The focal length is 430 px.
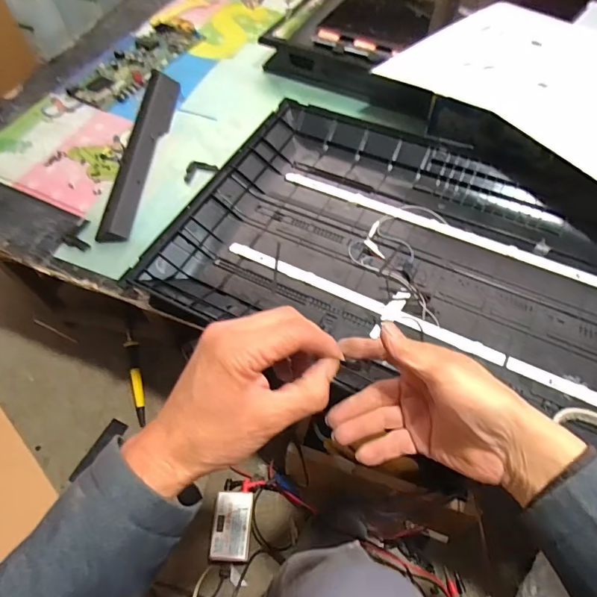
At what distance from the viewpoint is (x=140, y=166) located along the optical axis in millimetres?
678

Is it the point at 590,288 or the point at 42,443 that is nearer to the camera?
the point at 590,288

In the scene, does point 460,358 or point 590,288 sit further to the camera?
point 590,288

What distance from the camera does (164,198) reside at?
0.658 m

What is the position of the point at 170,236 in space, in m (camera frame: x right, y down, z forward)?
(-0.171, -0.083, 0.581)

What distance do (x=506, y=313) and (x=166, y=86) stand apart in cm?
68.7

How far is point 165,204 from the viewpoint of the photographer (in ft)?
2.150

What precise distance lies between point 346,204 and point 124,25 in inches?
25.79

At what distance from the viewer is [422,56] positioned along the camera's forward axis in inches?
27.10

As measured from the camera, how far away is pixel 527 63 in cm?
68.0

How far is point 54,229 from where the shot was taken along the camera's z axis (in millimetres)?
634

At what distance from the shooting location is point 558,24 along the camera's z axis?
767 millimetres

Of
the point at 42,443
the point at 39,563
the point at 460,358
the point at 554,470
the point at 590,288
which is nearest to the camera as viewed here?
the point at 39,563

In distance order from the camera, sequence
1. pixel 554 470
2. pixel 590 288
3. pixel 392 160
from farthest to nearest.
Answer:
pixel 392 160 → pixel 590 288 → pixel 554 470

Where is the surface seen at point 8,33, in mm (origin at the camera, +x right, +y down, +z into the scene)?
(-688, -629, 1028)

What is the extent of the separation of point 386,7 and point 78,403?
1.820 metres

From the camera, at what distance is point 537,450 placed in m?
0.281

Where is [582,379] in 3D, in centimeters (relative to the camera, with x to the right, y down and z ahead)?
(31.4, 8.9, 47.9)

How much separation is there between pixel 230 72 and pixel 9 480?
0.757 m

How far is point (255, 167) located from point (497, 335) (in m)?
0.418

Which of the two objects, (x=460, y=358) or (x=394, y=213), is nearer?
(x=460, y=358)

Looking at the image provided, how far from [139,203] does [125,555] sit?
1.690 feet

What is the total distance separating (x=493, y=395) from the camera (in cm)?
29.3
